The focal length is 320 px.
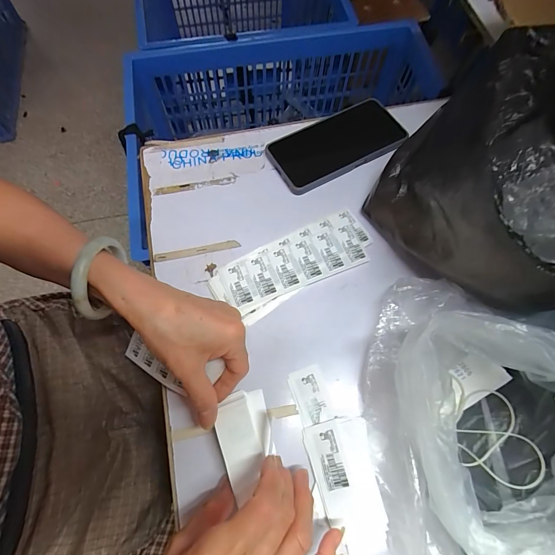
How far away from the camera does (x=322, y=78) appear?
1.031m

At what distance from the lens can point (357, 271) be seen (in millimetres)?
340

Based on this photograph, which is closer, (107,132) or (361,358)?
(361,358)

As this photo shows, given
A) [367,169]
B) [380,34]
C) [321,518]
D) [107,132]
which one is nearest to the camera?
[321,518]

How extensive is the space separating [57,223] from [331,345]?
266 mm

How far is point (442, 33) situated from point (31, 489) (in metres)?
1.445

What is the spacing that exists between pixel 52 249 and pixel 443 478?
1.089ft

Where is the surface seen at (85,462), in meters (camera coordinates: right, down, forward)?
(-0.169, 0.162, 0.275)

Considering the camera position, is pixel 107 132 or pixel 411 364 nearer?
pixel 411 364

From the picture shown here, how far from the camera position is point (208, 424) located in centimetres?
25.6

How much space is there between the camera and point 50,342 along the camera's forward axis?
31.2cm

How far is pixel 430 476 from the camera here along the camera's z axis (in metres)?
0.230

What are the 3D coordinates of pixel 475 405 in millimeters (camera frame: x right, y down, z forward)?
(171, 111, 280)

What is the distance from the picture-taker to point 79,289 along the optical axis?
237 millimetres

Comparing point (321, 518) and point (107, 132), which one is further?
point (107, 132)

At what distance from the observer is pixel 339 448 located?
0.887ft

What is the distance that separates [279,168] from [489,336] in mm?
269

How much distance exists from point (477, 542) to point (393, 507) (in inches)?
2.24

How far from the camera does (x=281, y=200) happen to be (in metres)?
0.389

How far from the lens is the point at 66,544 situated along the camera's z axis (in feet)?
0.847

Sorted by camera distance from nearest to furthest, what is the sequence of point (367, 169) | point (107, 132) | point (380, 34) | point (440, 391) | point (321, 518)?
1. point (440, 391)
2. point (321, 518)
3. point (367, 169)
4. point (380, 34)
5. point (107, 132)

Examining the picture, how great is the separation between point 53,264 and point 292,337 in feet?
0.707

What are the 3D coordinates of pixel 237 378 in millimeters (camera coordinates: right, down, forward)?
(-35, 87, 274)
